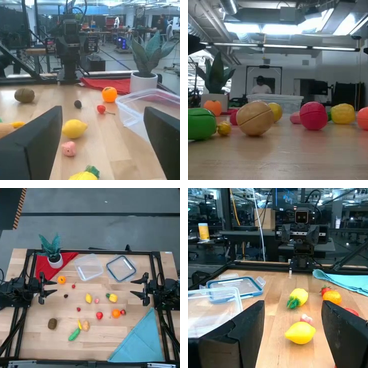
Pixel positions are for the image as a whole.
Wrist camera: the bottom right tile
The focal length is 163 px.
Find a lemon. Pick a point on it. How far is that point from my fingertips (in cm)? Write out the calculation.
Where the fingertips would meet: at (294, 308), depth ≈ 11.0 cm
Lemon: at (300, 333), depth ≈ 31.4 cm
Forward = object depth - fingertip depth = 31.4 - 11.0 = 20.4 cm
Right of the fingertips ≈ 3.1 cm
Down from the fingertips ≈ 8.5 cm
Total distance = √(forward² + right² + down²) = √(20.4² + 3.1² + 8.5²) = 22.3 cm
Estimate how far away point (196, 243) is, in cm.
197.5
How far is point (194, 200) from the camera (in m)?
3.355
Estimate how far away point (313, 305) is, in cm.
47.8
